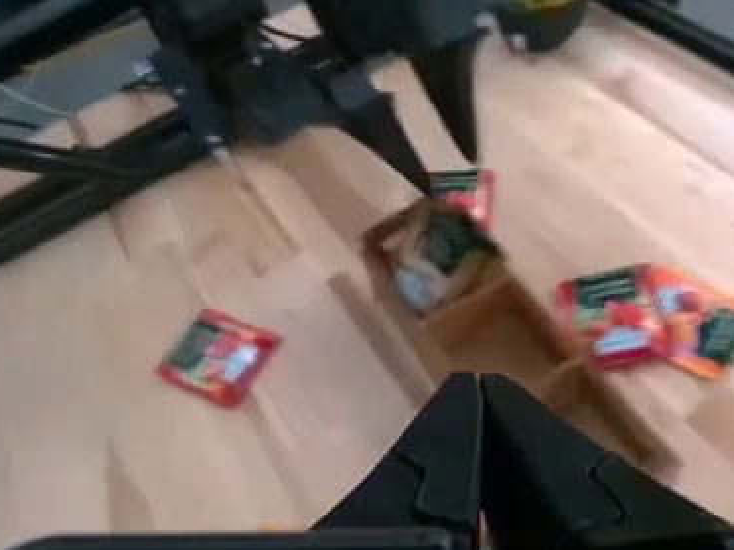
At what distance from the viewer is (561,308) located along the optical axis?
447 millimetres

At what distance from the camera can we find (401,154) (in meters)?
0.366

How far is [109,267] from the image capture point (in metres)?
0.595

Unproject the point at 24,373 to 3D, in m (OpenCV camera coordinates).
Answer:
(-0.276, 0.080, 0.541)

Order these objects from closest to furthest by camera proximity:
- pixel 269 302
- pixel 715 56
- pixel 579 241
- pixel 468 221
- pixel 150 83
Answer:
pixel 468 221
pixel 579 241
pixel 269 302
pixel 715 56
pixel 150 83

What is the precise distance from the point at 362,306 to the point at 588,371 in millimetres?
192

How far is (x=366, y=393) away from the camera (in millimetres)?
450

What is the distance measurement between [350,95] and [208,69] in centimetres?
33.6

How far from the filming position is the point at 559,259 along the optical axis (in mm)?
477

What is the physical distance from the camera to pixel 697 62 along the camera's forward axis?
57.2 cm

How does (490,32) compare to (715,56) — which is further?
(490,32)

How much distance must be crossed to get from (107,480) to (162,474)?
41 millimetres

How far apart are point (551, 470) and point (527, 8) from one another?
0.600 meters

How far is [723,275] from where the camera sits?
43.3 cm

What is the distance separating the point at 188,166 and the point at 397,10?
1.321 ft

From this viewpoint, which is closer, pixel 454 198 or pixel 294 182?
pixel 454 198

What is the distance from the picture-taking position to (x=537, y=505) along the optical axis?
66 millimetres

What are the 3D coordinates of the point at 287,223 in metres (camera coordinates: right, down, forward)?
(-0.068, -0.045, 0.573)

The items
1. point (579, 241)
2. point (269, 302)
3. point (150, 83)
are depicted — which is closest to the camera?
point (579, 241)

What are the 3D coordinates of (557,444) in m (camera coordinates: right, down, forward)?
(0.023, 0.020, 0.074)

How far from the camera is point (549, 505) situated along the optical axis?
6.3 cm

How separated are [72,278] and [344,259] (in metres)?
0.255
